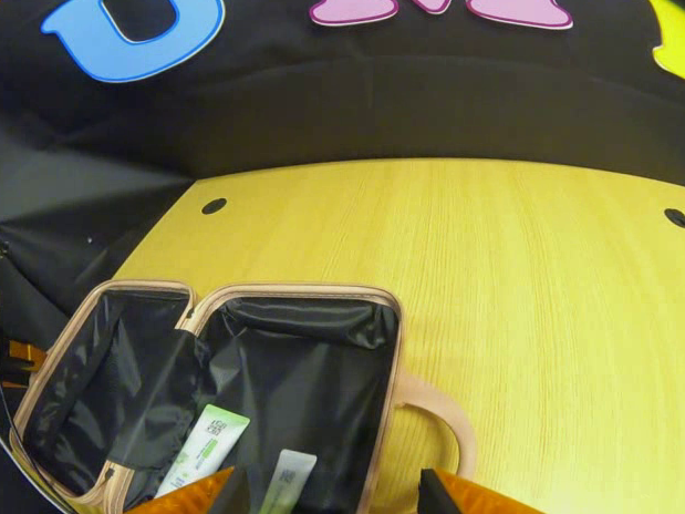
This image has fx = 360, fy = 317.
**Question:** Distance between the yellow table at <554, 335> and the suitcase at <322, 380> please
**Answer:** About 25.7 cm.

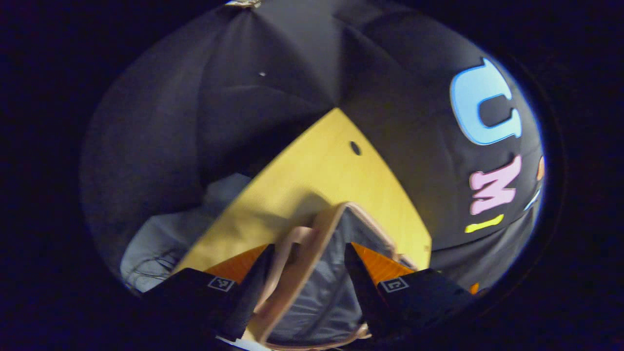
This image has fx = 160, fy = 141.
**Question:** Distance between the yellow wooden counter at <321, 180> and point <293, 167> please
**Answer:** About 7.9 cm.

